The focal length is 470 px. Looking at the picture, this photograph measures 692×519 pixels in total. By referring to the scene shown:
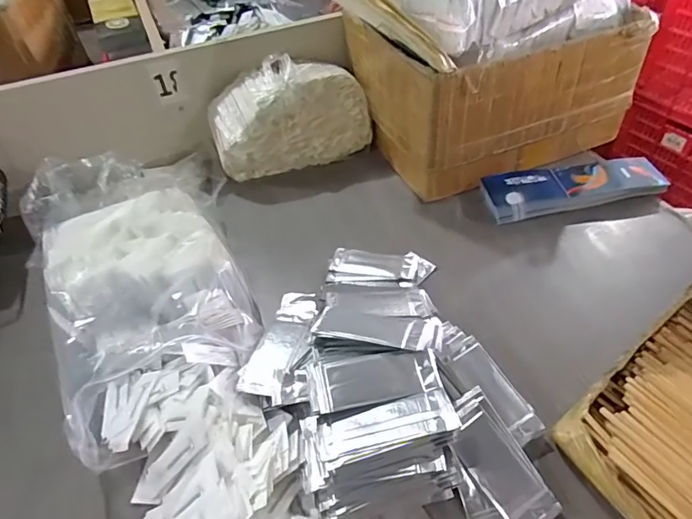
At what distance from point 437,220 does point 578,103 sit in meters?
0.292

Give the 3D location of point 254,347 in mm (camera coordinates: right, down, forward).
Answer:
(-102, 98, 535)

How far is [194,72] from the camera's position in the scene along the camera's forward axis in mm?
775

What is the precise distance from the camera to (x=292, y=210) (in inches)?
30.65

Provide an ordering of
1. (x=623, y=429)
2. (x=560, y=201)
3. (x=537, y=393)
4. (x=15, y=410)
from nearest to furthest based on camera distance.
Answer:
(x=623, y=429), (x=537, y=393), (x=15, y=410), (x=560, y=201)

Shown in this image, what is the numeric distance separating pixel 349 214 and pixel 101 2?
2.242 ft

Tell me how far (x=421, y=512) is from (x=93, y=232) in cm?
51.7

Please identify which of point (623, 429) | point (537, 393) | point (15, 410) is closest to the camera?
point (623, 429)

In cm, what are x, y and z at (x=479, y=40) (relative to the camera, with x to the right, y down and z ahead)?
(18.2, -30.0, 63.5)

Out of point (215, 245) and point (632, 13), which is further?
point (632, 13)

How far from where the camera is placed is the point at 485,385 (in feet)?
1.610

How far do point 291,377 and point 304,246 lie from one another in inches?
10.30

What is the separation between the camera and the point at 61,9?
1004mm

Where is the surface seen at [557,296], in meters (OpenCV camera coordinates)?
(0.270, 0.047, 0.587)

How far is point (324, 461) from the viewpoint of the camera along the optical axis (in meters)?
0.411

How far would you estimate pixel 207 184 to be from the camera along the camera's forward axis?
82.2 cm

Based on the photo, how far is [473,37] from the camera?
629 millimetres

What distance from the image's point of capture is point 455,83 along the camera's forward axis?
0.617 meters

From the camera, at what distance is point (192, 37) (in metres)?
1.203

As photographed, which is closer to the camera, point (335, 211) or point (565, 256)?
point (565, 256)

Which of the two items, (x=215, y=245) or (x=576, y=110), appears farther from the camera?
(x=576, y=110)

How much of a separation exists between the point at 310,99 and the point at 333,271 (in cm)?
29.6

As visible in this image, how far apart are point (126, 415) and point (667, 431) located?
0.531m
